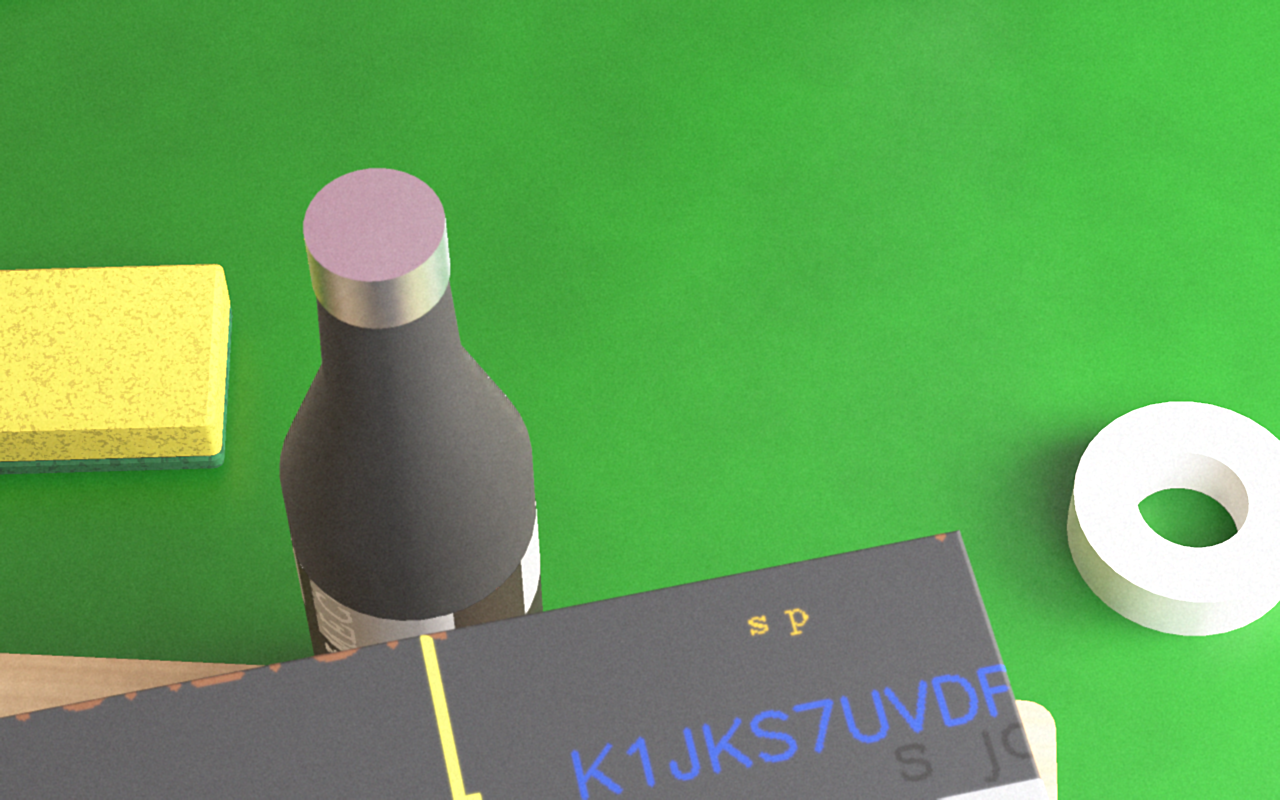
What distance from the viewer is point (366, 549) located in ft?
2.263

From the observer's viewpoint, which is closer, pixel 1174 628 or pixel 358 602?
pixel 358 602

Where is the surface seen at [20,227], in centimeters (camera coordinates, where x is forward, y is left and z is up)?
(92.3, 19.1, 5.3)

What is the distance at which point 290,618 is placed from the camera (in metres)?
0.845

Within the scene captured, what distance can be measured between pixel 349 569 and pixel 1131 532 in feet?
0.815

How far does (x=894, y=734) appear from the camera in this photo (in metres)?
0.505

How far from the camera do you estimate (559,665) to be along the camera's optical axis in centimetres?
51.2

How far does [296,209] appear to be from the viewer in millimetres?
926

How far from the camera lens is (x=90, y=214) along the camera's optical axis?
0.926 metres

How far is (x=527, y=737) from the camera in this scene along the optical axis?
505 mm

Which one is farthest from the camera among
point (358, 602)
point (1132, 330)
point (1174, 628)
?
point (1132, 330)

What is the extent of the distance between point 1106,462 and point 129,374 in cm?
28.1

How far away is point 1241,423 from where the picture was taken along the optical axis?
2.812ft

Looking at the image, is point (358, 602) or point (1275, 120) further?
point (1275, 120)

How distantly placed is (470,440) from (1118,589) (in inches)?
9.29

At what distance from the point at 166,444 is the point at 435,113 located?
0.501 ft

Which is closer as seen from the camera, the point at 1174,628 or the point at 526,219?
the point at 1174,628

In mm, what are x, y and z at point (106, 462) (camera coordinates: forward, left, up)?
(868, 155, -18)

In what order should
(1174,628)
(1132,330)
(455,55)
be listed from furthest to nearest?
(455,55)
(1132,330)
(1174,628)

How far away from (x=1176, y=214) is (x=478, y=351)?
0.721 ft

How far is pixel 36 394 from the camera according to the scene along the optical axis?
0.858 meters

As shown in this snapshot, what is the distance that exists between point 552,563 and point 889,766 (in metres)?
0.360

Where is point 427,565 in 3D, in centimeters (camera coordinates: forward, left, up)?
(69.2, 4.9, -3.8)
